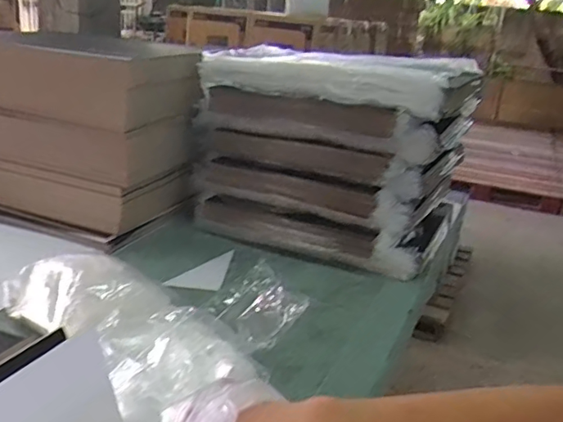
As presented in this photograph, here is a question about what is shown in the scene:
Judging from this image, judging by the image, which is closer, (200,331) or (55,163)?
(200,331)

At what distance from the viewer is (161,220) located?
1.271m

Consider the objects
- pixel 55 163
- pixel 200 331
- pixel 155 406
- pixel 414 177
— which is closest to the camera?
pixel 155 406

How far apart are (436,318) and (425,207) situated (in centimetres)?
159.3

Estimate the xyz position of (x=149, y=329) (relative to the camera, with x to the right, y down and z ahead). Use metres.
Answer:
(-0.183, 0.164, 0.766)

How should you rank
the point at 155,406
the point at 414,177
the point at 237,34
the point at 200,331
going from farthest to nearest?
the point at 237,34
the point at 414,177
the point at 200,331
the point at 155,406

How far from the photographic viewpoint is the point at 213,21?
256.3 centimetres

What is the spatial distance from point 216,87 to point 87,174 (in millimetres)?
315

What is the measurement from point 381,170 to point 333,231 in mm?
151

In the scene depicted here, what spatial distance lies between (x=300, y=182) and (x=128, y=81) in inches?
14.71

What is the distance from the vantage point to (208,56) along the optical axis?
116.3cm

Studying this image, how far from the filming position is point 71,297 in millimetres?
763

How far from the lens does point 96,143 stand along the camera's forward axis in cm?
108.7

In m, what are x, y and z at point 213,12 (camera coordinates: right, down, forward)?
(-0.306, -0.890, 2.482)

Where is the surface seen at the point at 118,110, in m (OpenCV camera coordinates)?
(-0.304, -0.187, 1.032)

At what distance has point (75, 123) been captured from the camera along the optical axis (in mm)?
1095

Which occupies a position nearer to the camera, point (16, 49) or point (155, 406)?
point (155, 406)

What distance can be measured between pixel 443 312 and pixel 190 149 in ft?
6.046

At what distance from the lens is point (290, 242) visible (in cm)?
111.5

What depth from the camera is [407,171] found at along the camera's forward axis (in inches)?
40.32

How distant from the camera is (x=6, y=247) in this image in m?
1.126

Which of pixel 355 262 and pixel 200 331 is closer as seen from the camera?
pixel 200 331

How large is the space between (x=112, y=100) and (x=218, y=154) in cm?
26.1
